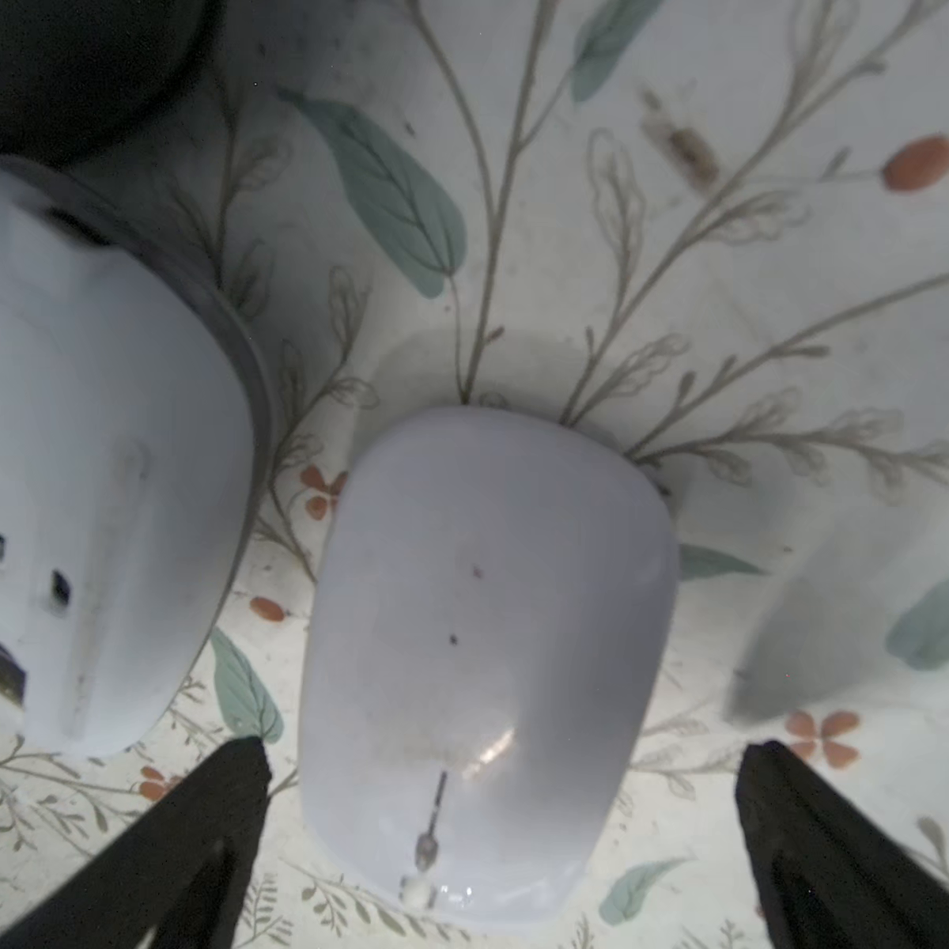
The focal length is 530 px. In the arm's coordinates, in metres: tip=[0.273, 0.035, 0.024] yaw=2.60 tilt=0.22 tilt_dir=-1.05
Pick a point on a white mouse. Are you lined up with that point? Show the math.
White mouse: at (485, 657)
Where the gripper would land: (510, 769)
Offset right in the image ≈ -0.002 m
Offset up in the image ≈ 0.025 m
Image right, in the arm's axes = (cos(yaw), sin(yaw)) = (cos(2.60), sin(2.60)) = (-0.857, 0.516)
Image up, in the arm's axes = (-sin(yaw), cos(yaw)) = (-0.516, -0.857)
Move = offset right * image right + offset up * image up = -0.002 * (-0.857, 0.516) + 0.025 * (-0.516, -0.857) = (-0.011, -0.022) m
Goal = tip + move = (0.273, 0.035) + (-0.011, -0.022) = (0.262, 0.013) m
Length of the move = sqrt((-0.011)^2 + (-0.022)^2) = 0.025 m
Lined up (within 0.02 m)? 0.025 >= 0.02, so no
